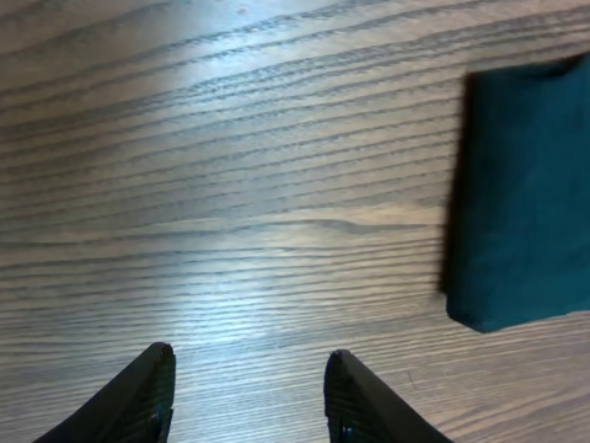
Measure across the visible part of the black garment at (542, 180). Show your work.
Real span ≈ 13.6 cm
Edges: (542, 65), (542, 318)
Apparent span = 318 - 65 = 253 px
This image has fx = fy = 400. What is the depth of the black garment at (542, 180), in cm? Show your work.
Depth = focal length × real span / apparent span = 400 × 13.6 / 253 = 21.5 cm
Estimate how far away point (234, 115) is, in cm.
17.1
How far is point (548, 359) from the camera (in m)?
0.282
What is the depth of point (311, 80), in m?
0.173
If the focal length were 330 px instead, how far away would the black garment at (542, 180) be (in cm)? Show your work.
Depth = focal length × real span / apparent span = 330 × 13.6 / 253 = 17.7 cm
